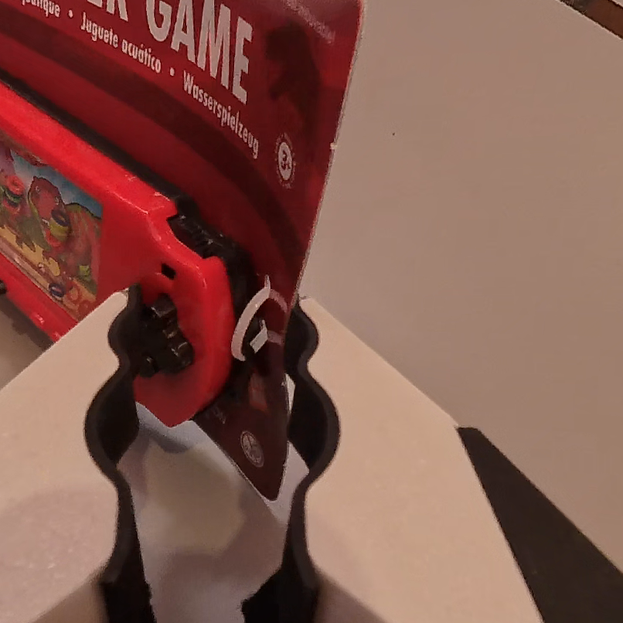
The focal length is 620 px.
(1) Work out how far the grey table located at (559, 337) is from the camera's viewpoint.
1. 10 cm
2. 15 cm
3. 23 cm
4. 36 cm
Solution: 3
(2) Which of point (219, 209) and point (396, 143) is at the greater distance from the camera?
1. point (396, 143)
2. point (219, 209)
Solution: 1
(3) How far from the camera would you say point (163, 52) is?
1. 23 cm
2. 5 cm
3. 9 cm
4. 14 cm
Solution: 4
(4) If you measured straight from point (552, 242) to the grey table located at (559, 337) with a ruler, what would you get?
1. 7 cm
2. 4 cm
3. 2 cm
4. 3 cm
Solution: 2
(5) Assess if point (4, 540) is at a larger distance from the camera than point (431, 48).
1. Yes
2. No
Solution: 2
